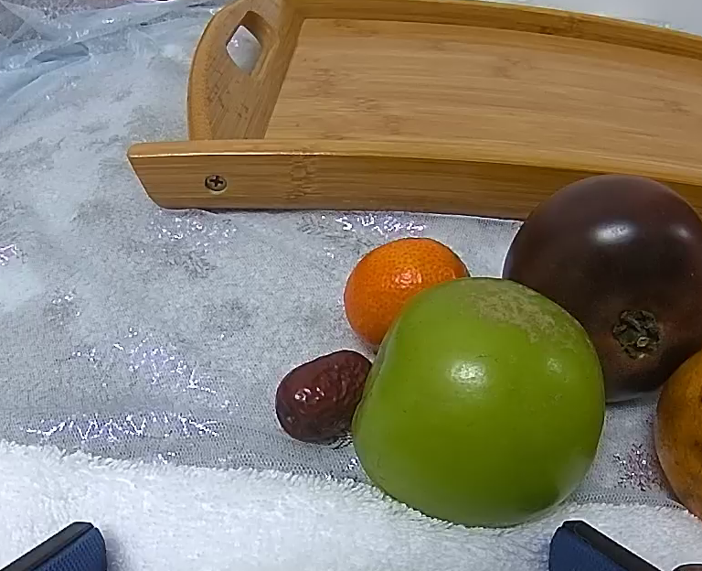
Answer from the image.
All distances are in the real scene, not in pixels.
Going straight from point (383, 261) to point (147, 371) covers 75 mm.
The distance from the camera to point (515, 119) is 313 mm.
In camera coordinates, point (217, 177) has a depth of 244 mm.
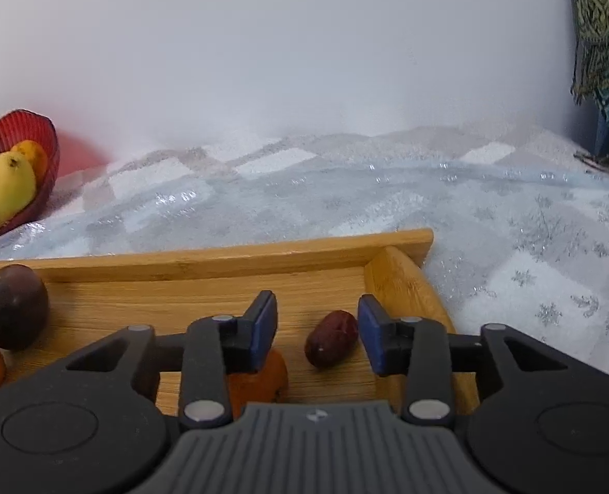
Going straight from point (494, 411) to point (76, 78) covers 602 mm.
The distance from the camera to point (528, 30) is 386 mm.
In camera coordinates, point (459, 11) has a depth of 384 mm.
